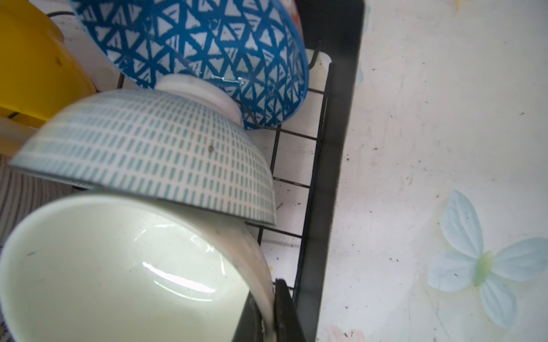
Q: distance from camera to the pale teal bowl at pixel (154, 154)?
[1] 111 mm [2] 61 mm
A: 2
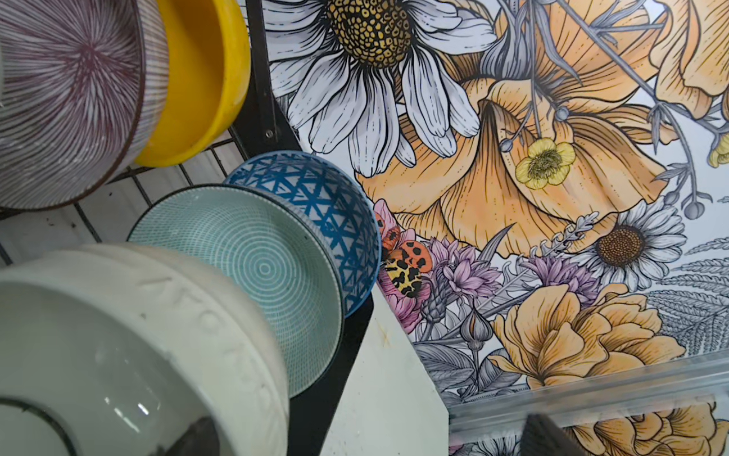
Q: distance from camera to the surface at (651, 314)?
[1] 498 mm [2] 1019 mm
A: 1
